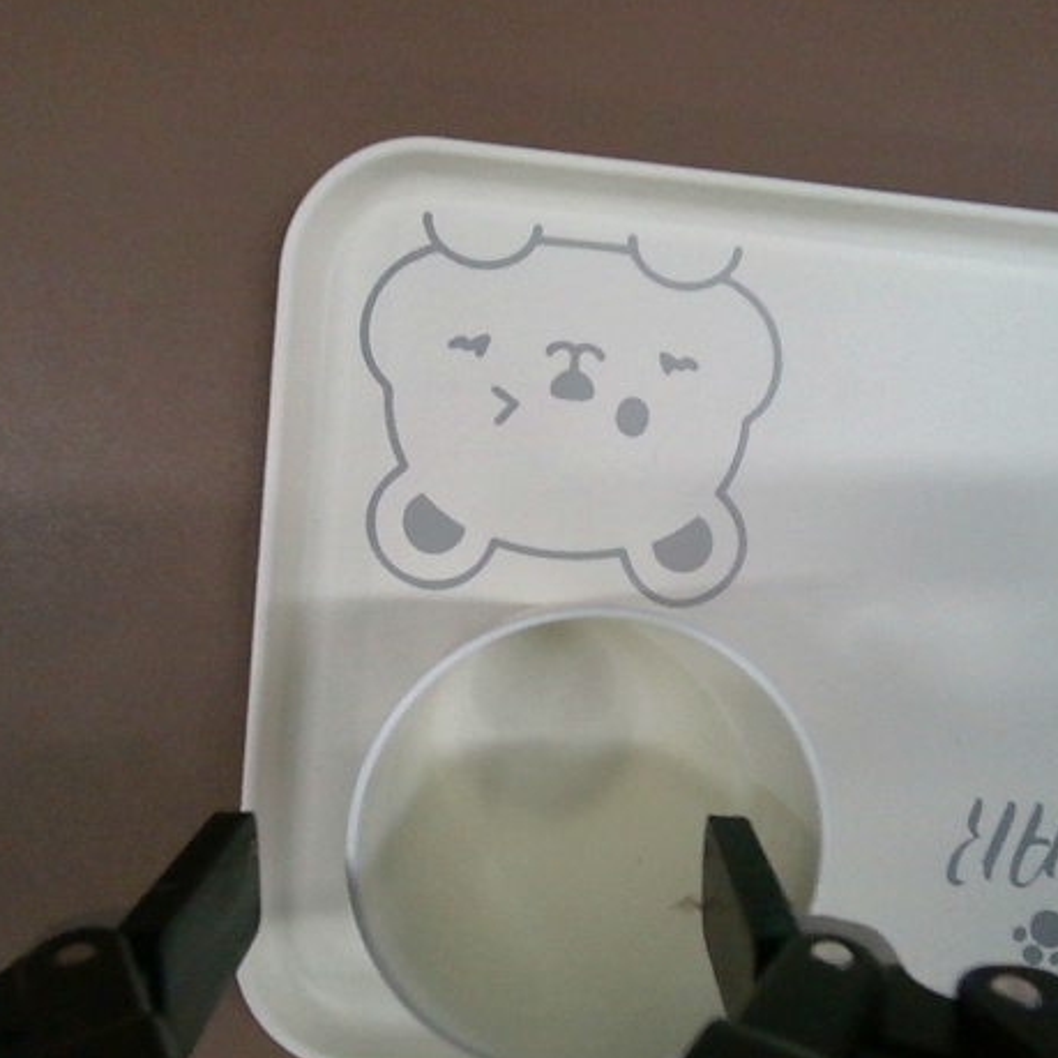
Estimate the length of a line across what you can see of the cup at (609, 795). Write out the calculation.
Real size ≈ 11.0 cm
Edges: (424, 1019), (730, 650)
Size in pixels = √((730 − 424)² + (1019 − 650)²) = 479 px
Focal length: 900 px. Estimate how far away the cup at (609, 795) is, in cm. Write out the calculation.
Distance from the camera = focal length × real size / size in pixels = 900 × 11.0 / 479 = 20.7 cm
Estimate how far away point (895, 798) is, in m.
0.232
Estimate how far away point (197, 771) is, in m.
0.219
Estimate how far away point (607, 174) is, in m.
0.212
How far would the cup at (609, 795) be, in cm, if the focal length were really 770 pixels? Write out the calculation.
Distance from the camera = focal length × real size / size in pixels = 770 × 11.0 / 479 = 17.7 cm
